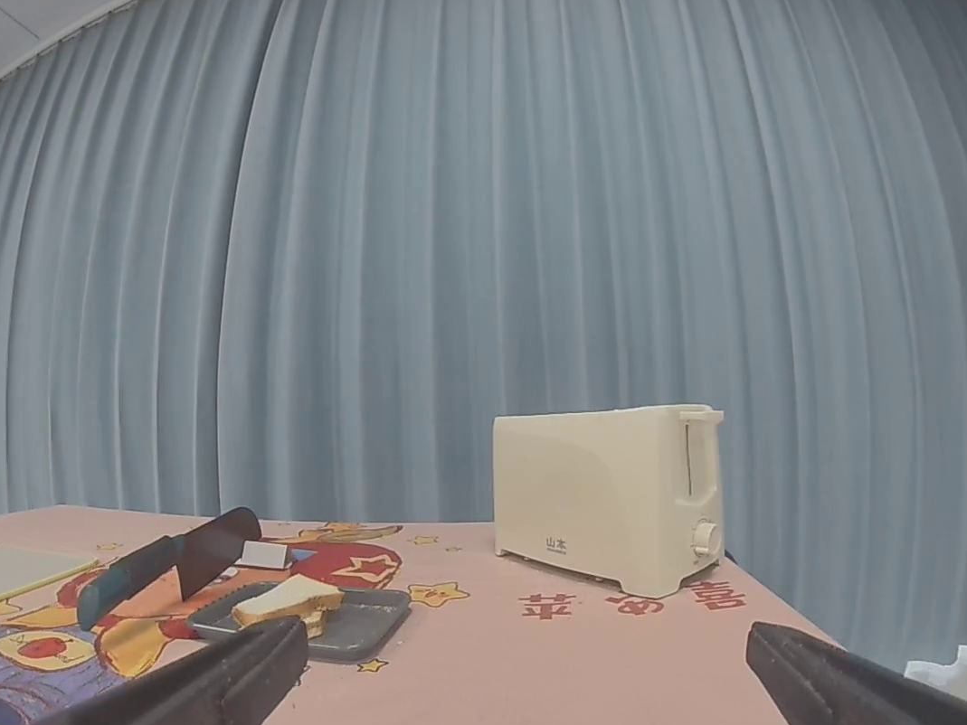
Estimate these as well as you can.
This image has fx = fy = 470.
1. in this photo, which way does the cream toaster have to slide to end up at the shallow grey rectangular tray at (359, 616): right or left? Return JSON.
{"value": "left"}
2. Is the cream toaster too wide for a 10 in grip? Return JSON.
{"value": false}
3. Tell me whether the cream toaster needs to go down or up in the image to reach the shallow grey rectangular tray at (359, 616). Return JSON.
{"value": "down"}
